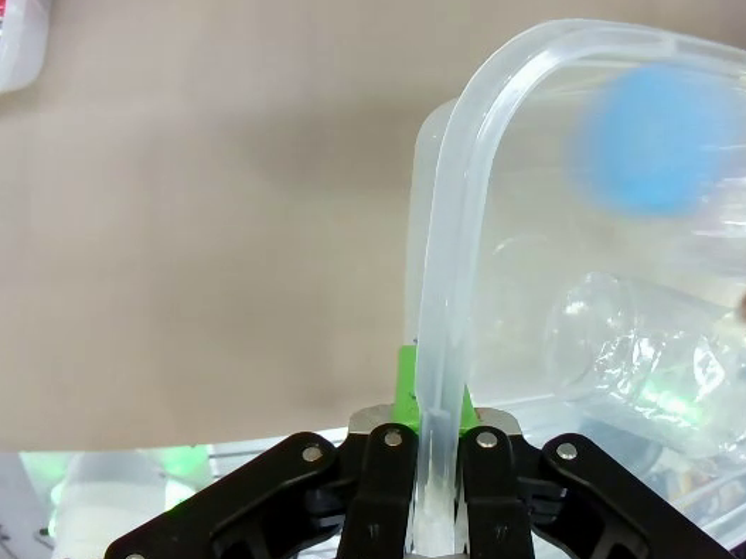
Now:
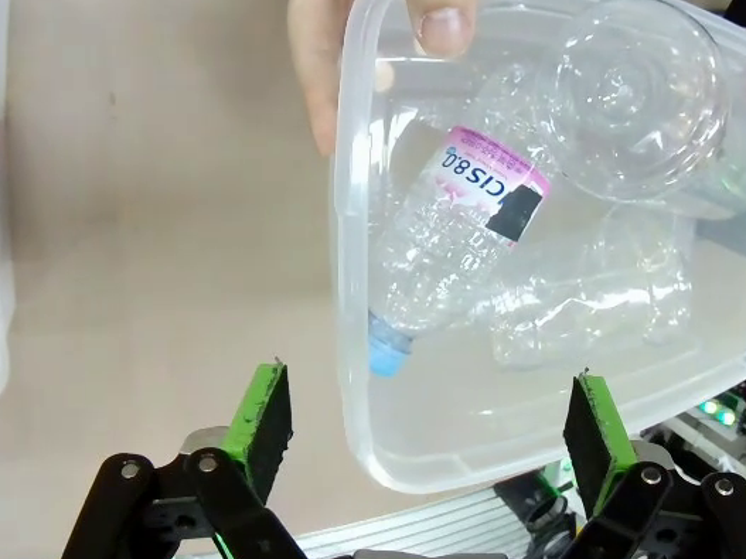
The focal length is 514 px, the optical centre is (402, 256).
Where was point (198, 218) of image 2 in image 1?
out of view
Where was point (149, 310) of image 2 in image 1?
[187, 80]
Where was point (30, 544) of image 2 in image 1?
[9, 418]
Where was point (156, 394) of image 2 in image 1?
[182, 189]
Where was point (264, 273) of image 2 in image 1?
[319, 46]
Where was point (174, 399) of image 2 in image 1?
[203, 198]
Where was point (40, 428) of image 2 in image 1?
[40, 237]
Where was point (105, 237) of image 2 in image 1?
out of view
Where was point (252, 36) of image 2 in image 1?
out of view
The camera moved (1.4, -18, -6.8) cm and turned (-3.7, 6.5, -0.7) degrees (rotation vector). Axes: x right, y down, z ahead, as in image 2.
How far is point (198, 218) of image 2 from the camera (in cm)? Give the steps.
Match in image 1: out of view, so can't triangulate
Depth by eye: about 34.9 cm
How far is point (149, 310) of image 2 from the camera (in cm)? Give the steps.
Match in image 1: (187, 80)
Lens distortion: too large to triangulate
Depth by eye: about 35.4 cm
